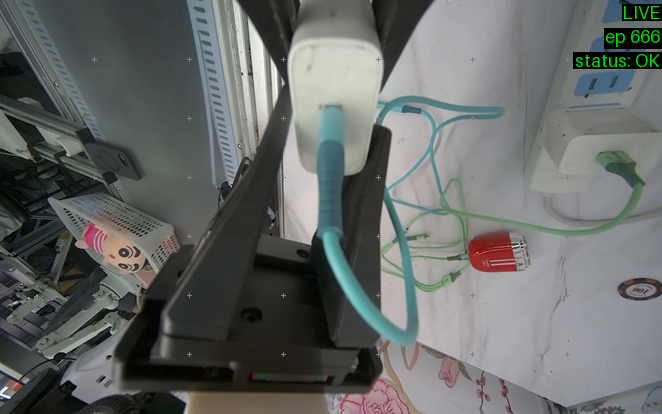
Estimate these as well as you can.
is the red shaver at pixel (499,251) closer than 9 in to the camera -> No
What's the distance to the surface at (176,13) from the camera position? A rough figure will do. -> Around 12 in
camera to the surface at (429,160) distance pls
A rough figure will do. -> Around 12 in
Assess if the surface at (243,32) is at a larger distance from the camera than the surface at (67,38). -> No
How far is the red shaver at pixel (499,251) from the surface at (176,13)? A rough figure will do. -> Around 21 in
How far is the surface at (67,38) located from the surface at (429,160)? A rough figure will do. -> Around 26 in
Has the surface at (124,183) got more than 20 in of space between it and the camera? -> Yes
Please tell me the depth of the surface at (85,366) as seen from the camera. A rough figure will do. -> Around 11 in
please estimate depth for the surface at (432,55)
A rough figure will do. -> Around 10 in
